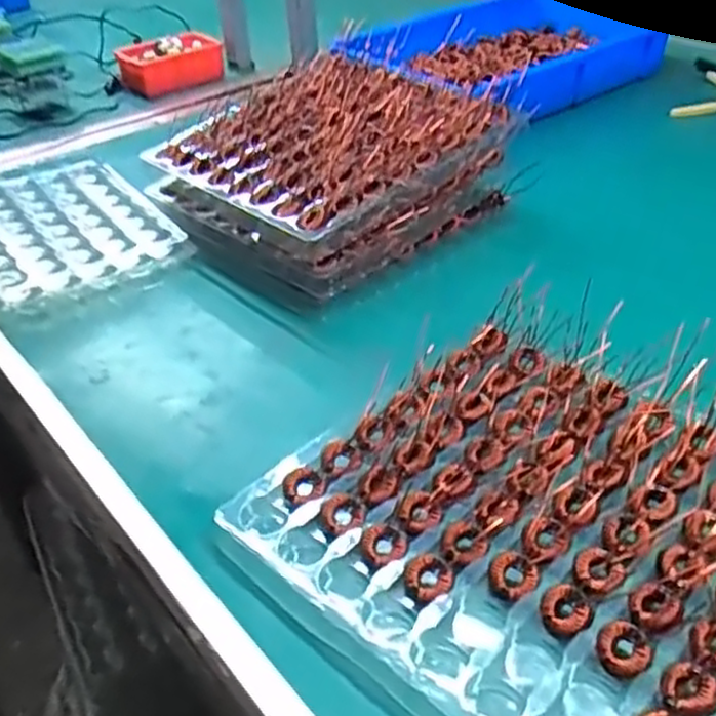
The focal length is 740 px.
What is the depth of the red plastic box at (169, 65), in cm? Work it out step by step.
Endpoints: (120, 77), (223, 49)
True size ≈ 16.8 cm
Apparent size = √((223 − 120)² + (77 − 49)²) = 107 px
Distance = focal length × true size / apparent size = 740 × 16.8 / 107 = 116.2 cm
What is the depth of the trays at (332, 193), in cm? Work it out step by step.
Endpoints: (199, 251), (489, 97)
True size ≈ 33.9 cm
Apparent size = √((489 − 199)² + (251 − 97)²) = 328 px
Distance = focal length × true size / apparent size = 740 × 33.9 / 328 = 76.5 cm
